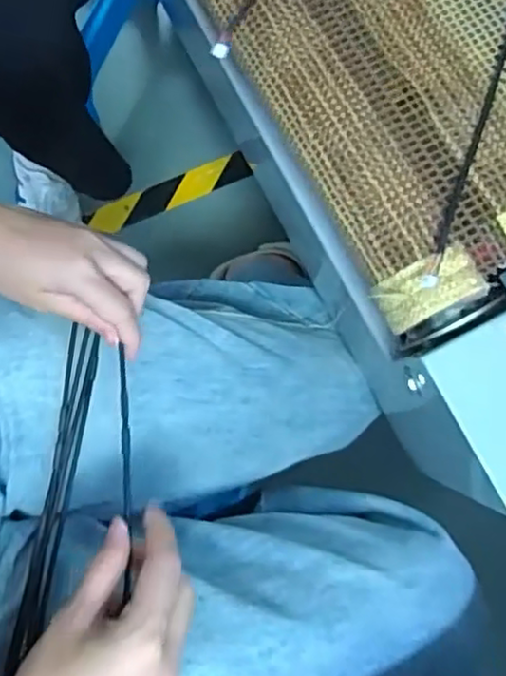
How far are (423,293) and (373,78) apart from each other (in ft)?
0.422

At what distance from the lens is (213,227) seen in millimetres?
989

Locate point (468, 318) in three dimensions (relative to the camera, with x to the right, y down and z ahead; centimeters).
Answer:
(11.5, -1.2, 36.5)

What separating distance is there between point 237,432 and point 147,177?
57.3 centimetres

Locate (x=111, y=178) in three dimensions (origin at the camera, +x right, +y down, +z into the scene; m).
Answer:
(-0.159, -0.179, 0.714)

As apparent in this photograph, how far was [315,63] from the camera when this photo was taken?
0.376 meters

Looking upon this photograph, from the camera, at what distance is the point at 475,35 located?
1.243ft

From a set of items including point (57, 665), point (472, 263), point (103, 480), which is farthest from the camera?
point (103, 480)

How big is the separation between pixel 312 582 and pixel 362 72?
30.2 cm

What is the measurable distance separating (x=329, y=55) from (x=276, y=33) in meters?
0.035

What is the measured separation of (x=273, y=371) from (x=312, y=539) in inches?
4.46

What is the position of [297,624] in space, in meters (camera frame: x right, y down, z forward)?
(0.023, 0.155, 0.405)

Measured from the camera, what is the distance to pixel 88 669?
30.7 cm

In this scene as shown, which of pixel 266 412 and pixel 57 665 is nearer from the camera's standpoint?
pixel 57 665

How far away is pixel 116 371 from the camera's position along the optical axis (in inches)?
17.35

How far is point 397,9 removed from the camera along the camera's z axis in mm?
378

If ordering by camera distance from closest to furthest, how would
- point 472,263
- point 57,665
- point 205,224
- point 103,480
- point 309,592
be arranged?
point 57,665 → point 472,263 → point 309,592 → point 103,480 → point 205,224

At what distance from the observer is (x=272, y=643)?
0.400 metres

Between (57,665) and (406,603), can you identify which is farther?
(406,603)

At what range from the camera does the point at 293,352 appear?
0.513 metres

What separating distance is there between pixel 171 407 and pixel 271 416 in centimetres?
7.6

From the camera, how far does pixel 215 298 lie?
59.3 cm
